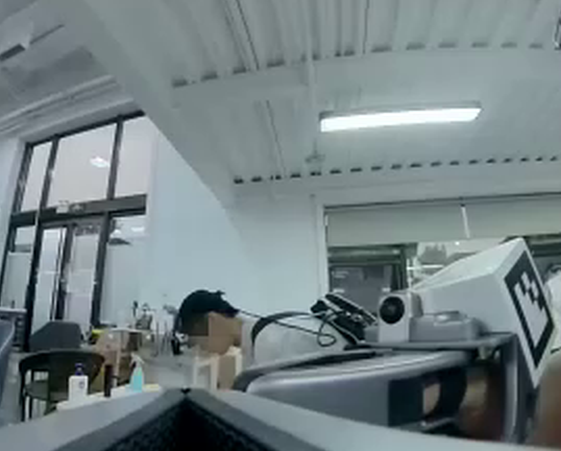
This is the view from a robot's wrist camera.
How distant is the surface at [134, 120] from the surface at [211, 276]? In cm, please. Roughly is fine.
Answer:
about 333 cm
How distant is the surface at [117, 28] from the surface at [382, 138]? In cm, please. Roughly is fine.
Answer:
about 264 cm
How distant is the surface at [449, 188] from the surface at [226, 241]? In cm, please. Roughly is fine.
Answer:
about 285 cm
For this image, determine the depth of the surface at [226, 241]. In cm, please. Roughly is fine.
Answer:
about 393 cm
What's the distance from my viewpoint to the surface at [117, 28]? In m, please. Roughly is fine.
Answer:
about 1.41 m
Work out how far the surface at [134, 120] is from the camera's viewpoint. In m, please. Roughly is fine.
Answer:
about 5.06 m
